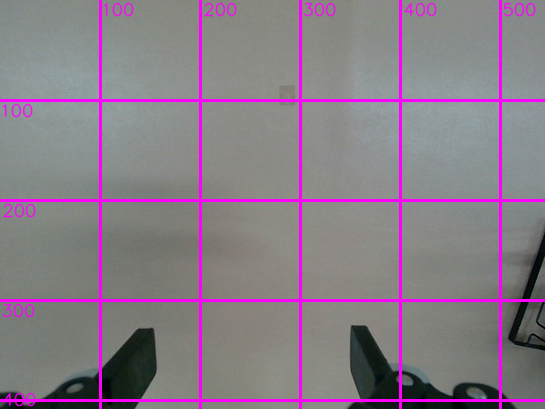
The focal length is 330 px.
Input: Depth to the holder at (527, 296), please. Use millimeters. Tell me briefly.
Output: The camera is 550 mm from the holder at (527, 296).
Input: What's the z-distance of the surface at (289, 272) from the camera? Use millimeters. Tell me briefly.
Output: I'd estimate 560 mm.
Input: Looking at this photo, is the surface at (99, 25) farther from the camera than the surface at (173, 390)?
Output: No.
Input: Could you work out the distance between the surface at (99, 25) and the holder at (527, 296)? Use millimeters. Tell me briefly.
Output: It comes to 815 mm.
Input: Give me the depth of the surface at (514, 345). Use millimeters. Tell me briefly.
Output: Its depth is about 571 mm.
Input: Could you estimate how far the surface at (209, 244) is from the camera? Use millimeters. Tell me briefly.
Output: About 556 mm.
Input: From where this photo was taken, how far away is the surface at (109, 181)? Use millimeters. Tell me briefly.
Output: About 541 mm from the camera.
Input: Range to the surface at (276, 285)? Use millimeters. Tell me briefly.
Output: I'd estimate 566 mm.
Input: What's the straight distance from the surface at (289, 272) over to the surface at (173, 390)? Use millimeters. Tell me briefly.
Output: 320 mm or so.
